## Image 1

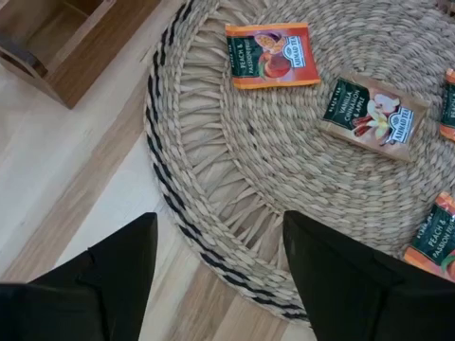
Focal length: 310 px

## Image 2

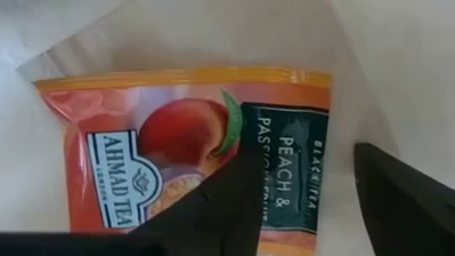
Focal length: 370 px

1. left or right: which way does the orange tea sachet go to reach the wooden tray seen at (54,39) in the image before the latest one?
Left.
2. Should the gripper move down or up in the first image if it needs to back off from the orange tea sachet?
Down.
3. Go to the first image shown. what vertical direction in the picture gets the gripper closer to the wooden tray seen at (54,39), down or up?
Up.
